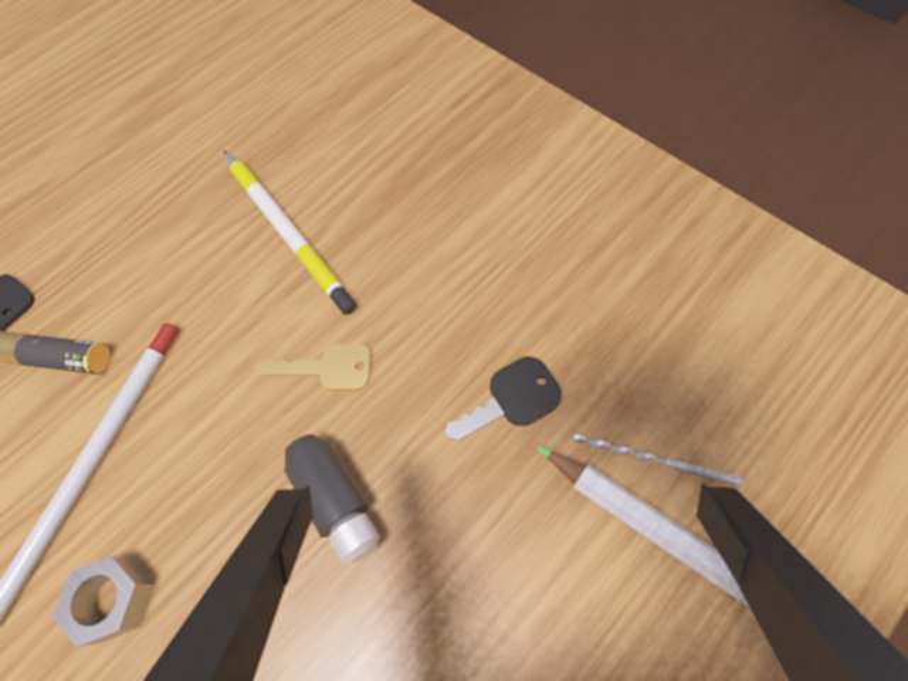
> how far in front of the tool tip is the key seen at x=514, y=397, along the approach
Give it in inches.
3.6 inches
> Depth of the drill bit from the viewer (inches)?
8.5 inches
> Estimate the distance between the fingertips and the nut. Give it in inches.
6.8 inches
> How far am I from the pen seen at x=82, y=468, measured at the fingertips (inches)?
7.3 inches
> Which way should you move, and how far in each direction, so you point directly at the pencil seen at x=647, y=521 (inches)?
Right 2.2 inches / down 1.9 inches
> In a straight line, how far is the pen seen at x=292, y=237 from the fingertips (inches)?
7.0 inches
